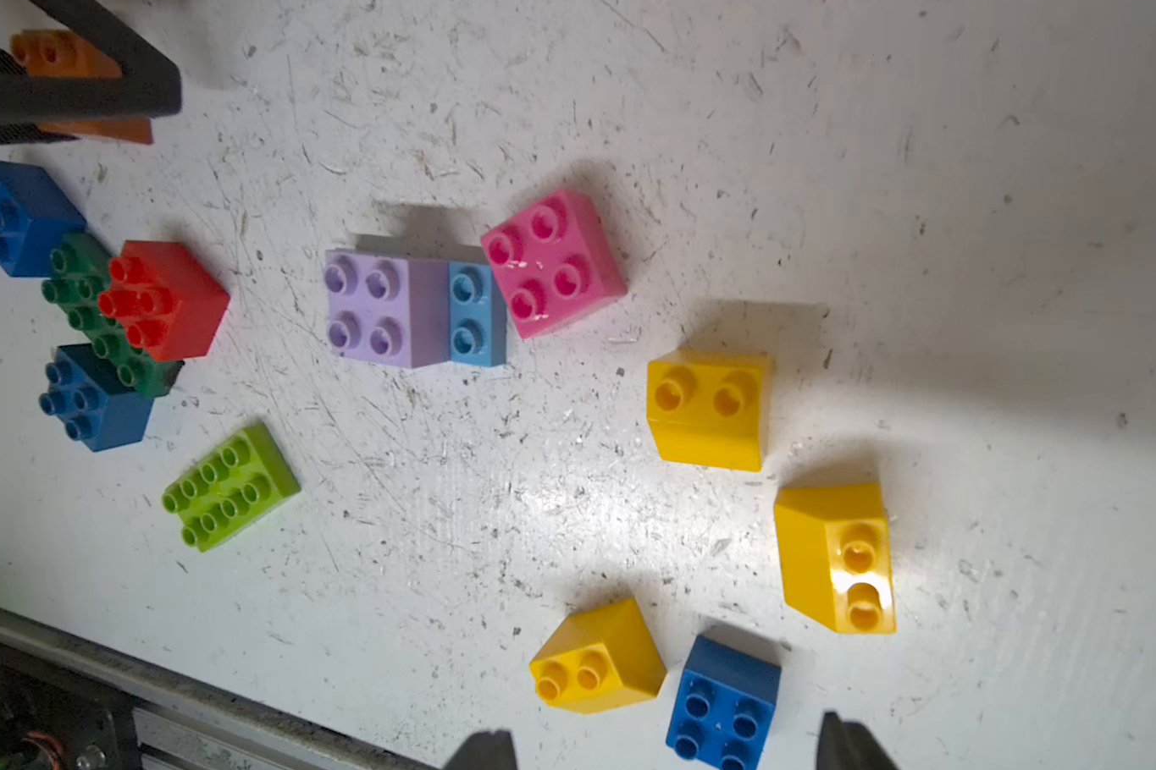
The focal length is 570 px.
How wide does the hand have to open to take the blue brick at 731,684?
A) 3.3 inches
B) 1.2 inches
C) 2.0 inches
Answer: B) 1.2 inches
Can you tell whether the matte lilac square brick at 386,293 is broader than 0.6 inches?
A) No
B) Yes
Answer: B) Yes
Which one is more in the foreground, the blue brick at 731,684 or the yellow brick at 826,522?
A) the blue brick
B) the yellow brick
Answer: B) the yellow brick
